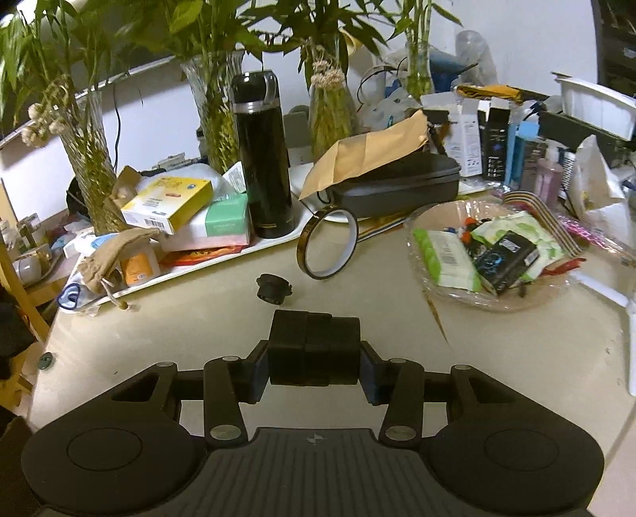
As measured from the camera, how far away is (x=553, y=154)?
1.219 feet

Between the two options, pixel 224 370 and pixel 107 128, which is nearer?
pixel 224 370

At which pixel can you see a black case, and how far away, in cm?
[394,187], 39.0 cm

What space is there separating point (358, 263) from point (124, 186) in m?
0.45

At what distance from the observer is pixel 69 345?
295 millimetres

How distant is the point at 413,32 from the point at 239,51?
0.40 m

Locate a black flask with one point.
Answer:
(262, 159)

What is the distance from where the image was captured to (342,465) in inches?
1.89

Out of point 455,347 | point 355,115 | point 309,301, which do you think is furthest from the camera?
point 355,115

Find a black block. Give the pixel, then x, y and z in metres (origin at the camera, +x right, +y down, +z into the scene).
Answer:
(314, 350), at (0.000, 0.027, 0.107)

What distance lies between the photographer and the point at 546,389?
0.20 meters

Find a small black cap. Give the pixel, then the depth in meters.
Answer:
[274,289], 0.311 meters

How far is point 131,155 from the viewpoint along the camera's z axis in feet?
2.77

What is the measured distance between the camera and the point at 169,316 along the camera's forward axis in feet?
1.08

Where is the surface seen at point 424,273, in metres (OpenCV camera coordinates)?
(0.123, -0.003, 0.319)

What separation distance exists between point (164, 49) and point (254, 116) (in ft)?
0.81

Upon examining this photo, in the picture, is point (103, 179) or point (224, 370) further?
point (103, 179)

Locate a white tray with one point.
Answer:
(286, 239)

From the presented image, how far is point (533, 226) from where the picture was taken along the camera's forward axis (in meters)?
0.34

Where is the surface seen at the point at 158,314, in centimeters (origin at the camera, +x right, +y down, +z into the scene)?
(-19.5, 4.8, 33.4)

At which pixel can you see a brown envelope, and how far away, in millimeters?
[370, 155], 384 millimeters

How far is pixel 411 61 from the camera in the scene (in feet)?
1.76

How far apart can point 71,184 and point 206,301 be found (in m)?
0.68
